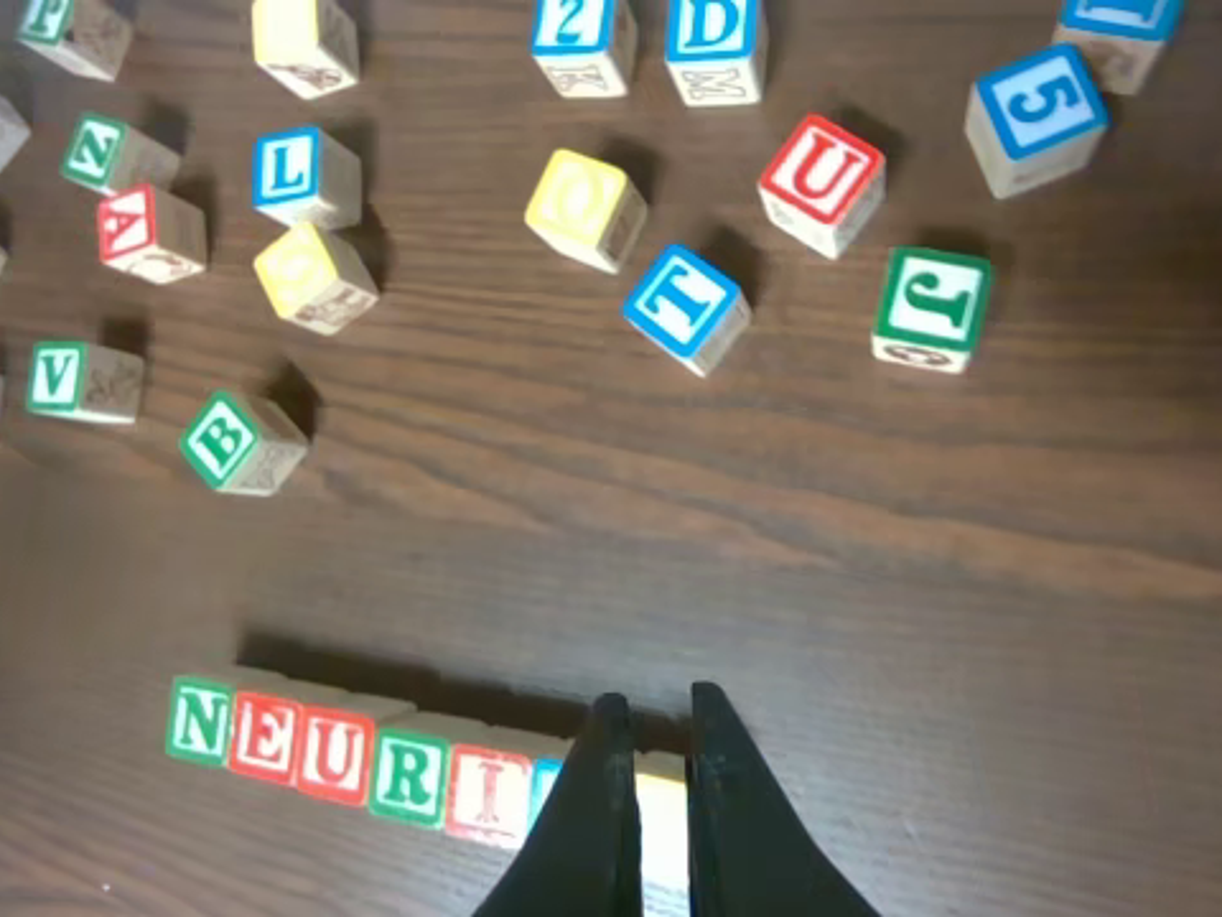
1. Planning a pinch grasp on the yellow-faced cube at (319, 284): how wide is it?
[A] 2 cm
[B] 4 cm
[B]
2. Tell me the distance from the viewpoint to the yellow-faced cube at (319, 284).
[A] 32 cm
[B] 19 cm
[A]
